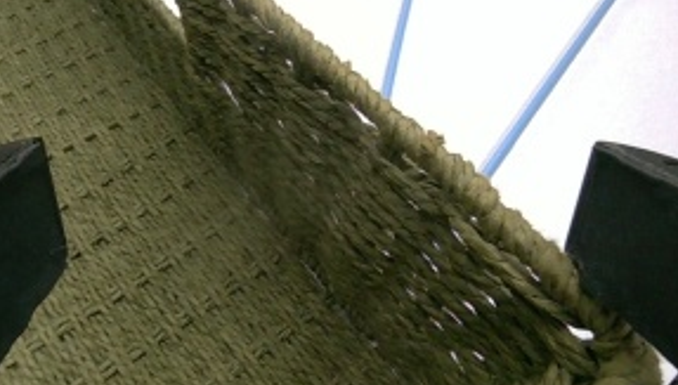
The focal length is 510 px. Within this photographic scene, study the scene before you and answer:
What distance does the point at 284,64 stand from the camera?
0.424 ft

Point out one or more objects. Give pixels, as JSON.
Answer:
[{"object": "hanger", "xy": [398, 43]}]

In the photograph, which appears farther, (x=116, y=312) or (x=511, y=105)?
(x=511, y=105)

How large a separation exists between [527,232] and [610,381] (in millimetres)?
29

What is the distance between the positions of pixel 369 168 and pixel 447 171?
2.4cm

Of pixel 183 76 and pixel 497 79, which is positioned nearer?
pixel 183 76

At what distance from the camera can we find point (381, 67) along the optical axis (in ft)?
0.946

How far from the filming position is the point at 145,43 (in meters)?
0.235

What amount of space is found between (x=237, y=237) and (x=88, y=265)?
0.204 feet

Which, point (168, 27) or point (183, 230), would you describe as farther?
point (183, 230)

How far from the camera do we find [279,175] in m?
0.177

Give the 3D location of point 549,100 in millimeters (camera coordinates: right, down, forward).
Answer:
(114, -50, 294)

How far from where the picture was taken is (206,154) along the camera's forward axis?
237mm

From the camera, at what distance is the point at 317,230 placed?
176 mm

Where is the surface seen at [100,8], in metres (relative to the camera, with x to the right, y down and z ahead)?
(-0.131, -0.102, 0.272)

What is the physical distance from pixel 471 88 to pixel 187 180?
0.161 metres

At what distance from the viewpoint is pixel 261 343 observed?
0.196 meters

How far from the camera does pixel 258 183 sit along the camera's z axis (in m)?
0.208
